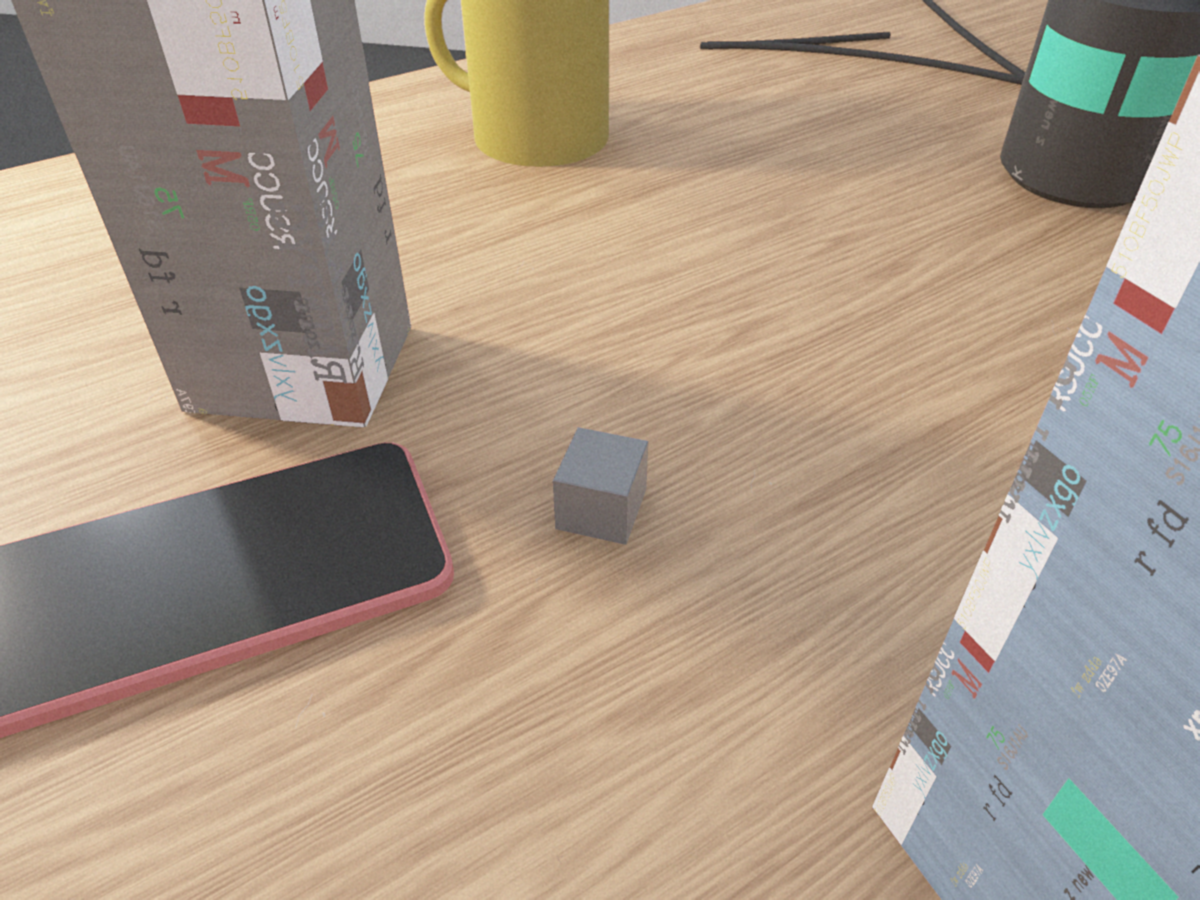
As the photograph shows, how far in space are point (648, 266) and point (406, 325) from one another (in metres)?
0.12

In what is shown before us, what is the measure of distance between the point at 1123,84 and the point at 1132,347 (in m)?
0.38

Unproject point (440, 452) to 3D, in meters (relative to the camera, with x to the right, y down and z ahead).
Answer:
(-0.060, 0.001, 0.351)

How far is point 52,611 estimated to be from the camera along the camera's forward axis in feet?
0.95

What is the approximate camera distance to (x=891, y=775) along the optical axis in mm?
236

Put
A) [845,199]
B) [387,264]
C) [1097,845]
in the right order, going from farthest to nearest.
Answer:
[845,199], [387,264], [1097,845]

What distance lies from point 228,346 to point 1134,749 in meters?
0.30

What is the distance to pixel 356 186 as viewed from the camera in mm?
330

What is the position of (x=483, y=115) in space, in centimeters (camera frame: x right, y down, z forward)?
(-6.4, -18.3, 51.1)

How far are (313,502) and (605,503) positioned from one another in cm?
10.2

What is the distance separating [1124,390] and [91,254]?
460mm

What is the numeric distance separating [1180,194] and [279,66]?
0.23 meters

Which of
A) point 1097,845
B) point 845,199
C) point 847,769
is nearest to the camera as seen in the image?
point 1097,845

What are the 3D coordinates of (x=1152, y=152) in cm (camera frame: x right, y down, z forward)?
(27.1, -14.6, 45.7)

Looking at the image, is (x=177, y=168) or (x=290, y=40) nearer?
(x=290, y=40)

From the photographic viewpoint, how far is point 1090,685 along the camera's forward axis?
6.42 inches

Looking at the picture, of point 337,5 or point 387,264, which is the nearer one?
point 337,5

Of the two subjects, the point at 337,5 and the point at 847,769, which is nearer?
the point at 847,769

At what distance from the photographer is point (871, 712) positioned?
272 mm

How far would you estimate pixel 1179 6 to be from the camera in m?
0.41

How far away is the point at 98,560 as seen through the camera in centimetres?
30.3

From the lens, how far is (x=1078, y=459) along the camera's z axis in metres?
0.15

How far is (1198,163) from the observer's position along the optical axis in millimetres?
117
